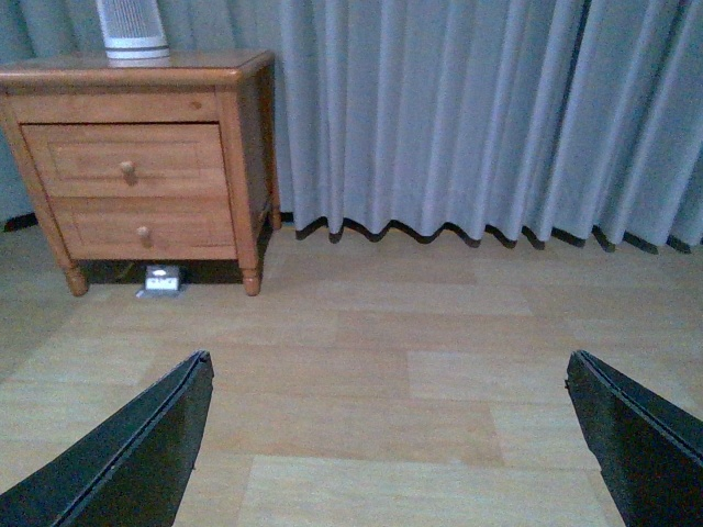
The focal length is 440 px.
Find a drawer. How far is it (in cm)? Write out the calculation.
Pixel: (81, 159)
Opposite edges: (34, 161), (222, 160)
Size in pixels = √((222 - 34)² + (161 - 160)²) = 188 px
True size ≈ 37.2 cm
Distance = focal length · true size / size in pixels = 440 · 37.2 / 188 = 87.1 cm
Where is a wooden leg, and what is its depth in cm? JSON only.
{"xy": [77, 280], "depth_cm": 100.4}
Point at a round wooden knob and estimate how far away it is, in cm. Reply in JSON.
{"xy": [145, 233], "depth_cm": 92.9}
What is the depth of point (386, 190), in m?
1.240
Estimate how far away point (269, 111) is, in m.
1.090
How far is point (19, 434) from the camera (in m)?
0.710
